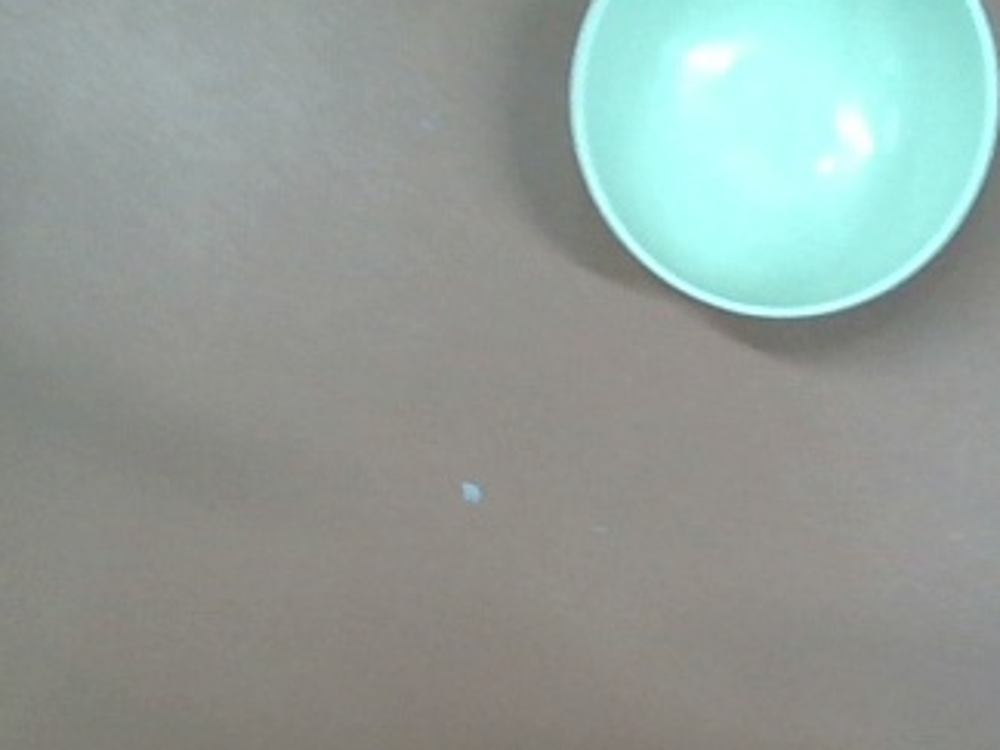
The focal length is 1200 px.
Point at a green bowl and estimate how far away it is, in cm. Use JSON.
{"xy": [785, 78], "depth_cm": 41.4}
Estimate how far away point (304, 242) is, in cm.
43.6
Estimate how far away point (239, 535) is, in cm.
45.1
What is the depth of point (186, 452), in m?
0.447
